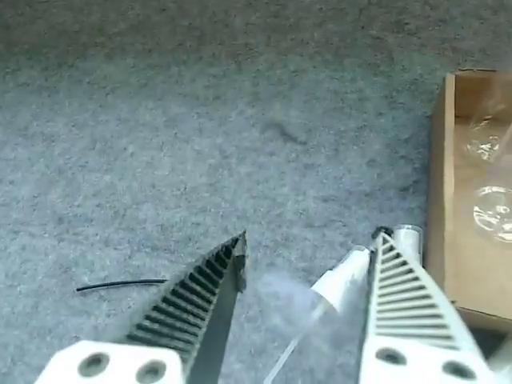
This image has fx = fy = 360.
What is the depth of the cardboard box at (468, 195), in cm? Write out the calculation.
Physical size ≈ 15.8 cm
Edges: (468, 70), (468, 324)
Size in pixels = 324 − 70 = 254 px
Depth = focal length × physical size ÷ size in pixels = 360 × 15.8 ÷ 254 = 22.4 cm
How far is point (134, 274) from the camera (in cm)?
24.3
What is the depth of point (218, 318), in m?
0.103
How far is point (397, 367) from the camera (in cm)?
7.1
